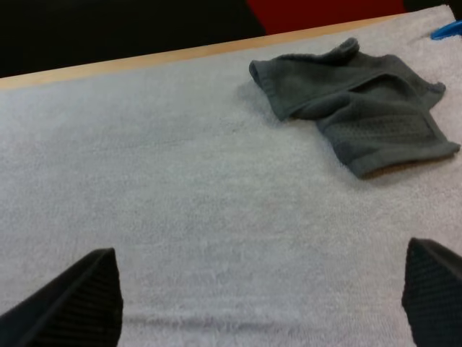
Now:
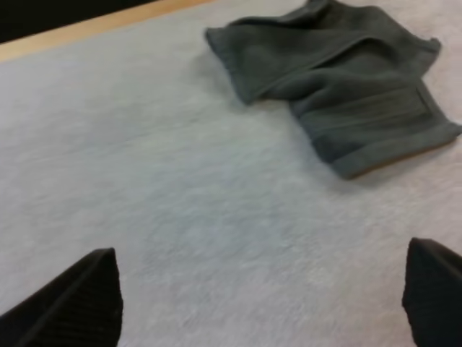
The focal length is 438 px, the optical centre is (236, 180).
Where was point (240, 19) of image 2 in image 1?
[281, 56]
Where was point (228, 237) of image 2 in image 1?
[258, 216]
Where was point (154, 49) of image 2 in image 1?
[204, 78]
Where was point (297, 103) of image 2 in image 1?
[323, 120]
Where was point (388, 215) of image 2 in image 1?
[396, 206]
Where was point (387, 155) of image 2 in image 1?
[397, 159]
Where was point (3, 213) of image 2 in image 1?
[59, 189]
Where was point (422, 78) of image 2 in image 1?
[429, 111]
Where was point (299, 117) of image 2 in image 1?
[324, 131]
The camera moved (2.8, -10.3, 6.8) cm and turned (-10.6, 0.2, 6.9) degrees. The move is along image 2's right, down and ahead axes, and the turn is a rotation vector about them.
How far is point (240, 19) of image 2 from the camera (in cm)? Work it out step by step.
Match in image 1: (281, 56)
Lens distortion: small
With the camera's turn undone = (281, 56) rotated by (10.6, -0.2, -6.9) degrees = (261, -42)
Disparity in y = -42 - 19 = -61 px
Pixels from centre = -42 - 180 = -222 px
Depth = (focal length · move down - pixels from centre · move ahead) / disparity = (438 · (-10.3) - (-222) · 6.8) / (-61) = (-4511.4 - (-1509.6)) / (-61) = -3001.8 / (-61) = 49.2 cm
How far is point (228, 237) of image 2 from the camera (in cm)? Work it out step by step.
Match in image 1: (258, 216)
Lens distortion: small
With the camera's turn undone = (258, 216) rotated by (10.6, -0.2, -6.9) degrees = (256, 132)
Disparity in y = 132 - 237 = -105 px
Pixels from centre = 132 - 180 = -48 px
Depth = (focal length · move down - pixels from centre · move ahead) / disparity = (438 · (-10.3) - (-48) · 6.8) / (-105) = (-4511.4 - (-326.4)) / (-105) = -4185 / (-105) = 39.9 cm
